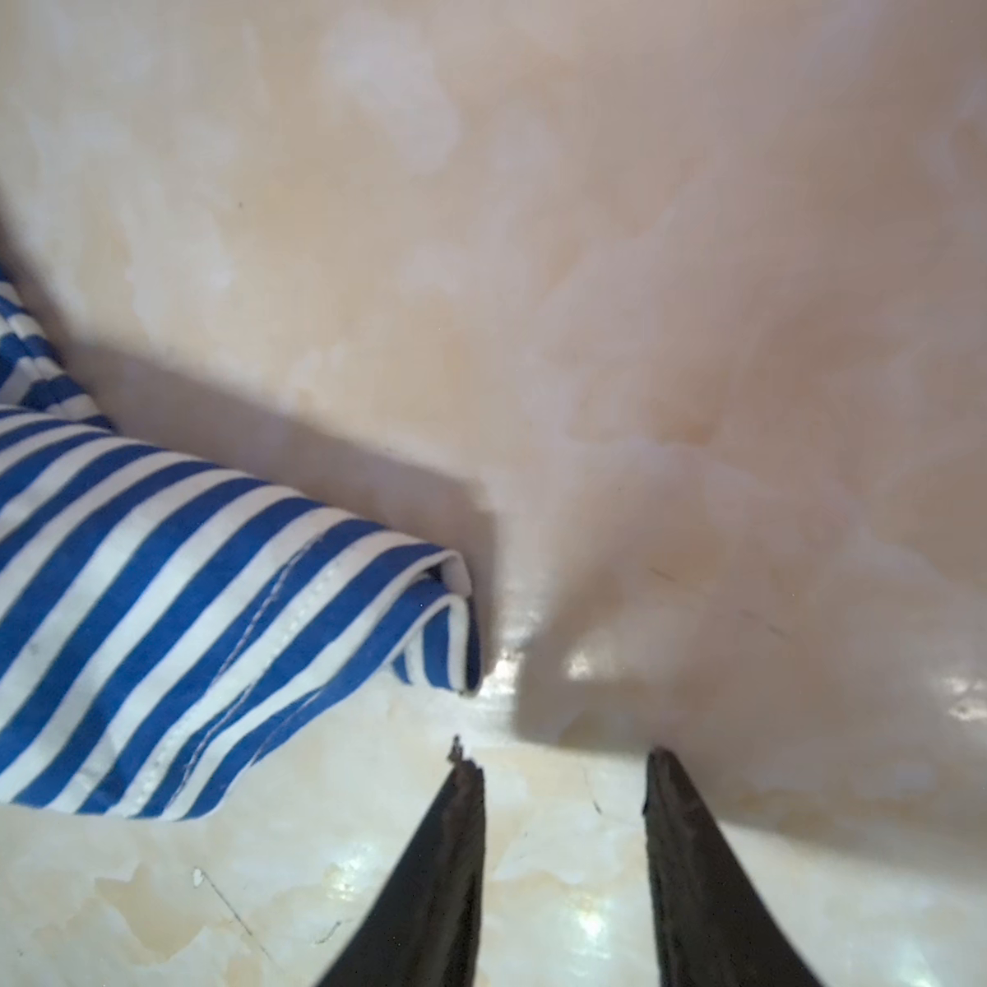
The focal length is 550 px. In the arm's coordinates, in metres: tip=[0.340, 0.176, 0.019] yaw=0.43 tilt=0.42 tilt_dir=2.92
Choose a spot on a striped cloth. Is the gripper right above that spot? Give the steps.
Striped cloth: at (83, 614)
Spot straight below the gripper: (571, 757)
Offset right in the picture ≈ -0.074 m
Offset up in the picture ≈ 0.027 m
Picture right, in the arm's axes = (cos(yaw), sin(yaw)) = (cos(0.43), sin(0.43)) = (0.909, 0.417)
Picture up, in the arm's axes = (-sin(yaw), cos(yaw)) = (-0.417, 0.909)
Move = offset right × picture right + offset up × picture up = -0.074 × (0.909, 0.417) + 0.027 × (-0.417, 0.909) = (-0.079, -0.006) m
Goal = tip + move = (0.340, 0.176) + (-0.079, -0.006) = (0.261, 0.170) m
Length of the move = √((-0.079)² + (-0.006)²) = 0.079 m
Lined up (within 0.02 m)? 0.079 ≥ 0.02, so no
